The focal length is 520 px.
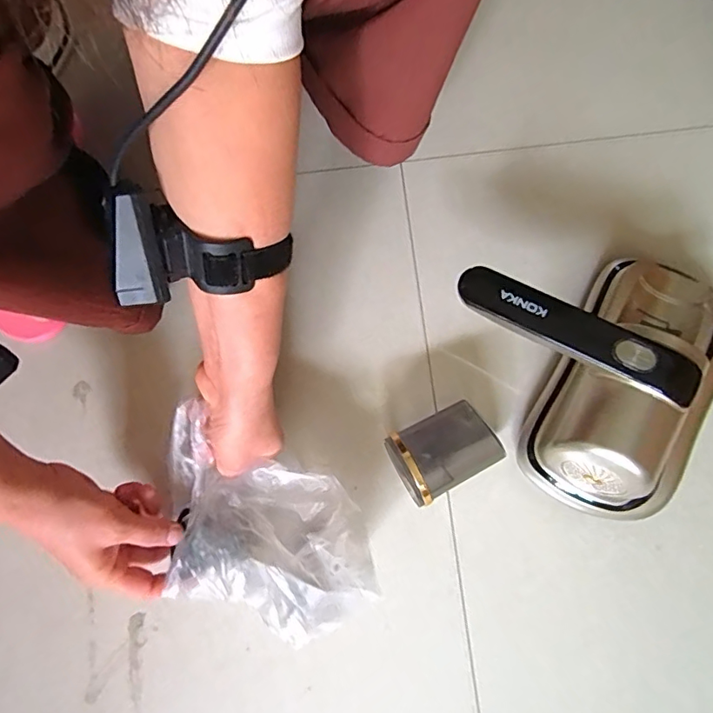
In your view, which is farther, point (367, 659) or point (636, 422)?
point (367, 659)

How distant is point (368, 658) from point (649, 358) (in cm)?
33.4

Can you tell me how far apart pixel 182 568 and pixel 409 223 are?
0.370 meters

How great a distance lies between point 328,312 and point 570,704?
0.404 meters

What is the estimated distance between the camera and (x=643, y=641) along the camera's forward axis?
1.480 ft

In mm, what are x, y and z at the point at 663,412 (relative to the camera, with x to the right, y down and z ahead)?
(223, 41, 378)

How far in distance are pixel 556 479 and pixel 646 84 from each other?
0.428 m

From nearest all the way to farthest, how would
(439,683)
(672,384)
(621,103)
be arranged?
(672,384), (439,683), (621,103)

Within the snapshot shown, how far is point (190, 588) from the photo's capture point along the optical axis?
1.334 feet

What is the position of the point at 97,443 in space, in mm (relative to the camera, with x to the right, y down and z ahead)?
(-241, 82, 486)

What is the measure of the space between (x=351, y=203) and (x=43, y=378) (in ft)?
1.120

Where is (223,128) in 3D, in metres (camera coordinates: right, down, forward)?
(-0.068, -0.117, 0.268)

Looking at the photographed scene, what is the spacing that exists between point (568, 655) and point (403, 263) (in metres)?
0.380

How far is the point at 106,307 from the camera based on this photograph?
0.367 m

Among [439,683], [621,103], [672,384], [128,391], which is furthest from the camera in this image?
[621,103]

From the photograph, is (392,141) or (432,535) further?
(432,535)

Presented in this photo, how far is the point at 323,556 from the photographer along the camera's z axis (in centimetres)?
41.0

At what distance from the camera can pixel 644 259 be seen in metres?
0.488

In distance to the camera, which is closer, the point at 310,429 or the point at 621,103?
the point at 310,429

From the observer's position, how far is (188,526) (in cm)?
42.1

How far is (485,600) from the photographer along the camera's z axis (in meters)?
0.458

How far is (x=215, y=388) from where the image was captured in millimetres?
376

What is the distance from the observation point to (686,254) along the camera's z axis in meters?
0.501
